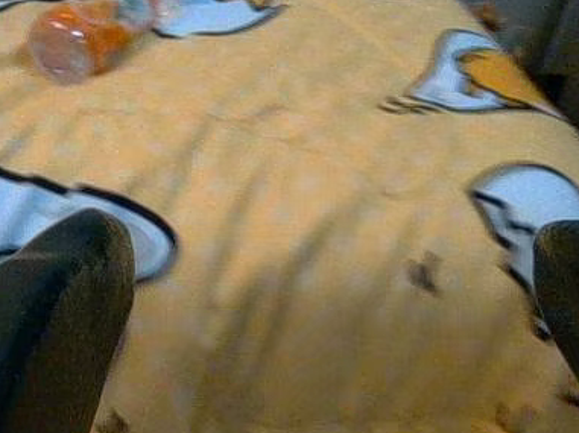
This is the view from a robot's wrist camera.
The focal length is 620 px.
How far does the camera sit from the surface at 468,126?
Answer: 447 mm.
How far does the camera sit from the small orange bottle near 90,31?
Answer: 424 mm.
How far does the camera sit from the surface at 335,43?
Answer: 515 mm.
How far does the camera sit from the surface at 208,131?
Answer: 394 mm.
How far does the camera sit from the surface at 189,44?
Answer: 469 mm.
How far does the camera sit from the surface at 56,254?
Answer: 81 mm.
